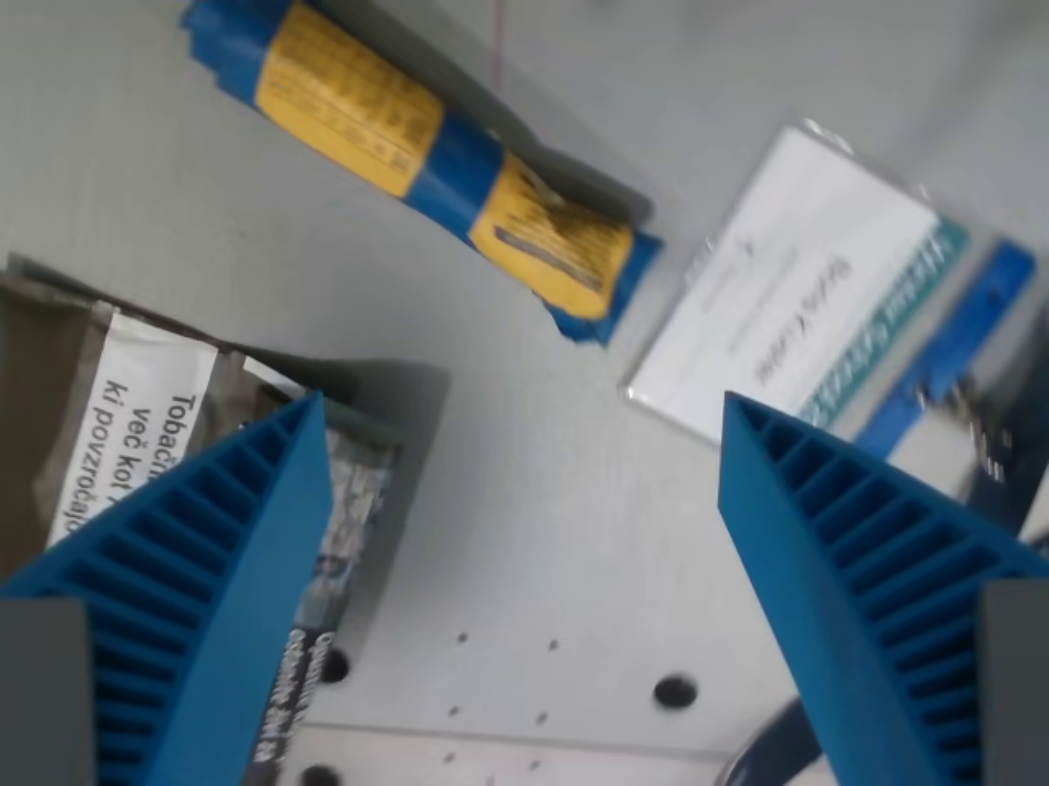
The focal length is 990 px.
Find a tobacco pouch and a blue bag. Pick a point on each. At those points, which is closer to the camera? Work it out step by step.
Tobacco pouch: at (140, 424), depth ≈ 35.0 cm
Blue bag: at (428, 169), depth ≈ 28.5 cm
Depths: 28.5 < 35.0
Closer: blue bag
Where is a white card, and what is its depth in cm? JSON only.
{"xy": [802, 292], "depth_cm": 33.5}
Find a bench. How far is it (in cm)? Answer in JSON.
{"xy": [540, 557], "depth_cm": 37.8}
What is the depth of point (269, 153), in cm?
31.6
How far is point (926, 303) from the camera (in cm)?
33.7
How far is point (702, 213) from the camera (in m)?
0.325
